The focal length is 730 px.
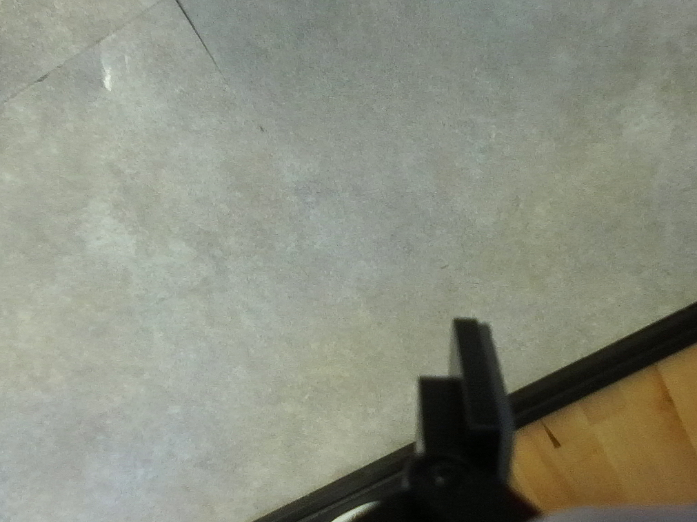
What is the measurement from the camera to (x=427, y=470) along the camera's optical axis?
10.4 centimetres

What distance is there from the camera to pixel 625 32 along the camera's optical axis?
15.37 inches

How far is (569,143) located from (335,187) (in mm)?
134

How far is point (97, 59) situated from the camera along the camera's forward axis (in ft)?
1.281

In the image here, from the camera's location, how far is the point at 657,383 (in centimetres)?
47.0

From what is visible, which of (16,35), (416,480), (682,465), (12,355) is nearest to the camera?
(416,480)

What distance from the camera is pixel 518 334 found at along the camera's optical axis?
1.471ft

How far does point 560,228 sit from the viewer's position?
42.6 cm

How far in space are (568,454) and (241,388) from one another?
0.225 metres

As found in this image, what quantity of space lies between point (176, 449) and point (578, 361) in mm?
264

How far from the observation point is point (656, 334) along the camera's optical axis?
445 millimetres

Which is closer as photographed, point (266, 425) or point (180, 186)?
point (180, 186)

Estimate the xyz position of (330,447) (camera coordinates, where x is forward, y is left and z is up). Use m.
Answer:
(0.473, 0.012, -0.122)

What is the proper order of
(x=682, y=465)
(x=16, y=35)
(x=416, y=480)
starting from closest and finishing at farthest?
(x=416, y=480) → (x=16, y=35) → (x=682, y=465)

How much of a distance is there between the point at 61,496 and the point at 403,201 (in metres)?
0.300

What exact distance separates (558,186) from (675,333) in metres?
0.121

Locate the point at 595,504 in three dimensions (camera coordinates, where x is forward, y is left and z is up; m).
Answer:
(0.502, -0.174, -0.172)

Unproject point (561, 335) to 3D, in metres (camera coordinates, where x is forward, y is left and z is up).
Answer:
(0.449, -0.133, -0.046)

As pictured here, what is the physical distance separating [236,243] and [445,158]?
0.129m

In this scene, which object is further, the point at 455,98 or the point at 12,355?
the point at 12,355

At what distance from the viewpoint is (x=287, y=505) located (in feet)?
1.598

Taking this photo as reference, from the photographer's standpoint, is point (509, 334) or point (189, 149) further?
point (509, 334)

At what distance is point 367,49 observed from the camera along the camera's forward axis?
39.1cm
